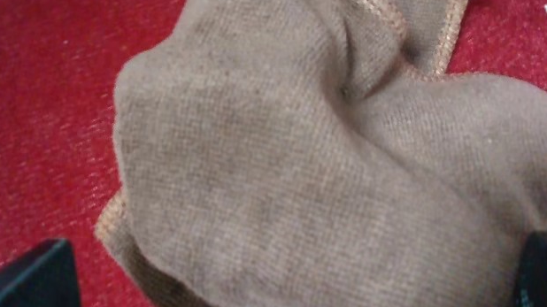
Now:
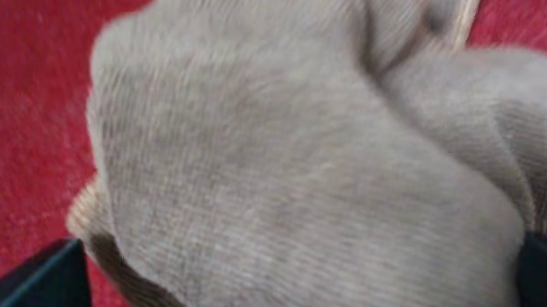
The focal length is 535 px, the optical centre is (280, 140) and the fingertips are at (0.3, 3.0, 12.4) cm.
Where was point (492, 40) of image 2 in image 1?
[472, 63]
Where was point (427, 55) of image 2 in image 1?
[404, 82]
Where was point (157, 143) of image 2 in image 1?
[165, 156]
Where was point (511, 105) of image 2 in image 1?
[474, 124]
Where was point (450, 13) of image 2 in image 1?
[433, 40]
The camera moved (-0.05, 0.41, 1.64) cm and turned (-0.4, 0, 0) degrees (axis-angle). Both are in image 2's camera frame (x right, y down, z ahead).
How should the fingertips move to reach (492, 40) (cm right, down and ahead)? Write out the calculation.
Match in image 1: (472, 63)
Lens distortion: small
Corrected for the turn = (472, 63) rotated by (0.4, 0, 0) degrees = (472, 59)
Parallax in x = 472 - 492 = -20 px
Pixels from centre = 472 - 280 = 192 px
Depth = (focal length * move right - pixels from centre * move ahead) / parallax = (535 * (-0.05) - 192 * 1.64) / (-20) = (-26.75 - 314.88) / (-20) = -341.63 / (-20) = 17.1 cm
Right of the camera = (x - centre x) * depth / focal length = (492 - 280) * 17.1 / 535 = 6.8 cm
Down from the camera = (y - centre y) * depth / focal length = (40 - 140) * 17.1 / 535 = -3.2 cm
From the fingertips = (right, down, depth) - fingertips = (6.8, -3.2, 17.1) - (0.3, 3.0, 12.4) = (6.5, -6.2, 4.7) cm
Would the fingertips close on that exact spot? no
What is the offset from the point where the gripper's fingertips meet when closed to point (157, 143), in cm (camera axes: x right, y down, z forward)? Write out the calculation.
Match in image 1: (165, 156)
Lens distortion: small
Corrected for the turn = (165, 156) rotated by (0.4, 0, 0) degrees = (165, 152)
Parallax in y = 152 - 143 = 9 px, too small to triangulate
Depth ~ 12.2 cm
Right of the camera = (x - centre x) * depth / focal length = (157 - 280) * 12.2 / 535 = -2.8 cm
Down from the camera = (y - centre y) * depth / focal length = (143 - 140) * 12.2 / 535 = 0.1 cm
From the fingertips = (right, down, depth) - fingertips = (-2.8, 0.1, 12.2) - (0.3, 3.0, 12.4) = (-3.1, -2.9, -0.2) cm
Would the fingertips close on that exact spot? no
